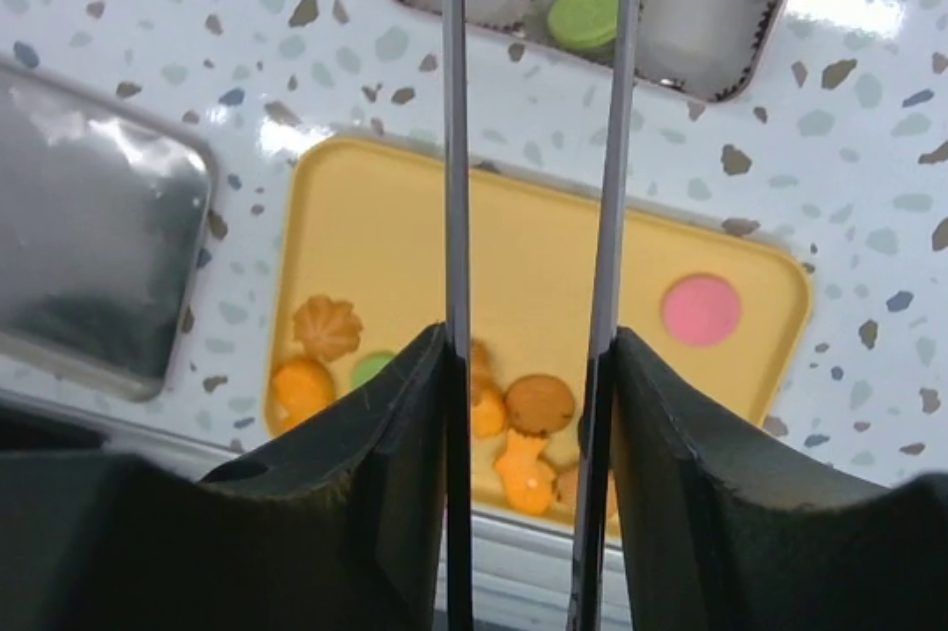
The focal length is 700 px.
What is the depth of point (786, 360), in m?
0.409
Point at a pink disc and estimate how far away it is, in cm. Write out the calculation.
Location: (702, 309)
Endpoints: (661, 310), (740, 310)
Size in the image = 740 - 661 = 79 px
Physical size ≈ 4.6 cm
Depth = focal length · physical size / size in the image = 700 · 4.6 / 79 = 40.8 cm
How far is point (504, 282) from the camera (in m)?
0.416
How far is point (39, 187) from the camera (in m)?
0.415
